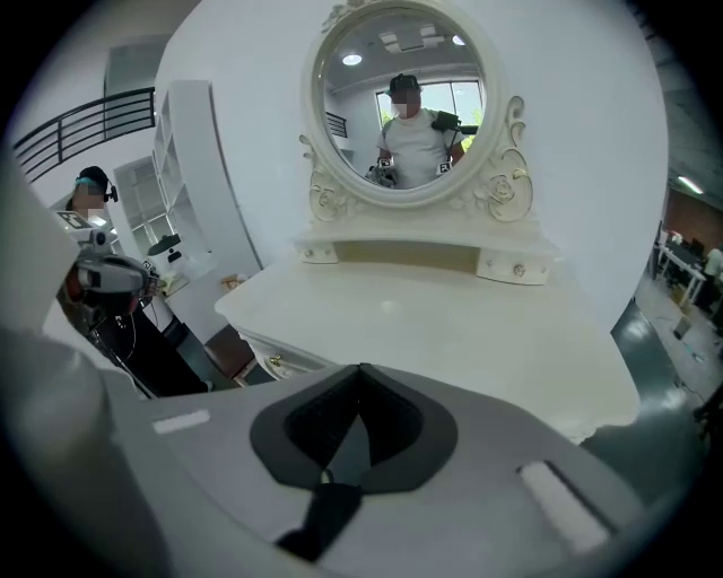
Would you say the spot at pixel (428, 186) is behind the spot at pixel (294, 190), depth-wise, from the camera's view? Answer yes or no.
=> no
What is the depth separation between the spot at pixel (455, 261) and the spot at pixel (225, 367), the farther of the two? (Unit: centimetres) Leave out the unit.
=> 21
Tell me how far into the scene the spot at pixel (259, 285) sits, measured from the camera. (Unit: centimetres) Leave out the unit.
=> 50
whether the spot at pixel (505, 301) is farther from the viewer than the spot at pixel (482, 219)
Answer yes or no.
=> no
